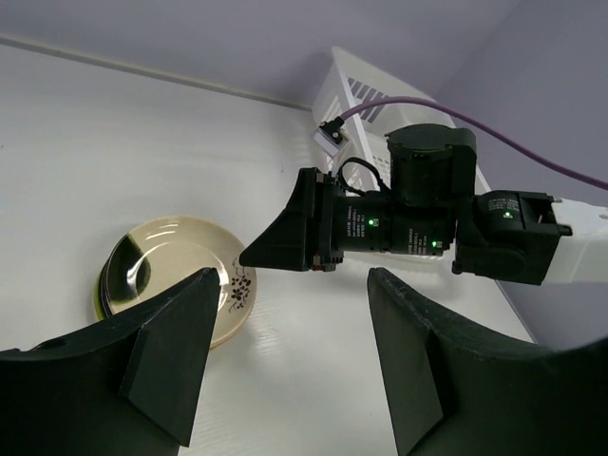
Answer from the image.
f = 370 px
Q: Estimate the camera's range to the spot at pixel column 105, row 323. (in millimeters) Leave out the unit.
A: 89
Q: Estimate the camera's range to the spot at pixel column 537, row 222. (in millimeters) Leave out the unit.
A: 303
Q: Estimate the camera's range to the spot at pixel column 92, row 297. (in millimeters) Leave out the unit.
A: 373
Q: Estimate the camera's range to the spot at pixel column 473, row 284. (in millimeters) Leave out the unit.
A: 746
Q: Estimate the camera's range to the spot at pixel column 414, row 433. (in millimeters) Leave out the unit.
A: 90
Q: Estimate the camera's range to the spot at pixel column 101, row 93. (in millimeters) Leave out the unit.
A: 545
